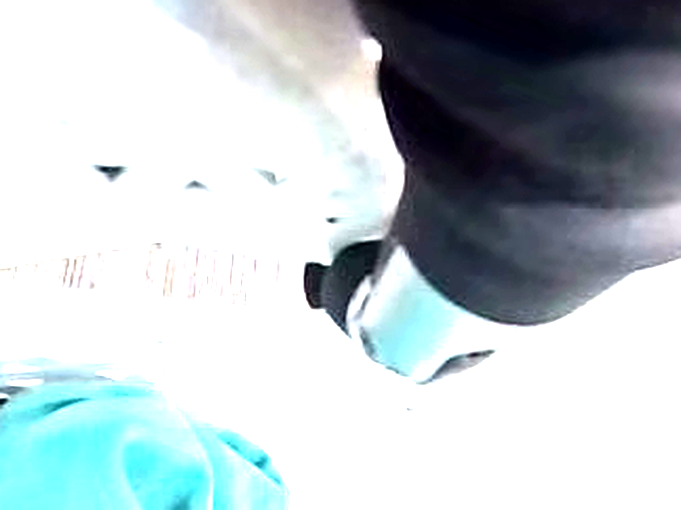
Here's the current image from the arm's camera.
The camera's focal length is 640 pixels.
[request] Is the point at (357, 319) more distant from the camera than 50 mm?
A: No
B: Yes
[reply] B: Yes
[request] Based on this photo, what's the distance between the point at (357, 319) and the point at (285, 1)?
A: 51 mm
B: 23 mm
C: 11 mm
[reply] A: 51 mm
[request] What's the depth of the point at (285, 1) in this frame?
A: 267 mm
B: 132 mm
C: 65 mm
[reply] C: 65 mm
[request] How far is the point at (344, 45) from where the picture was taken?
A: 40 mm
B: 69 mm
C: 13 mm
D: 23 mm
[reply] B: 69 mm
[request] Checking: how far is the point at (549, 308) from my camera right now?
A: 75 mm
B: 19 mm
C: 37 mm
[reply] A: 75 mm
